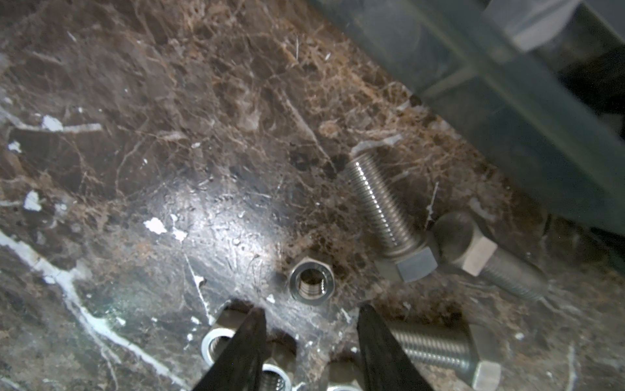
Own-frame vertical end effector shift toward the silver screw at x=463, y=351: down
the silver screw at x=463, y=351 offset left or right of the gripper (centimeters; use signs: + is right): 6.6
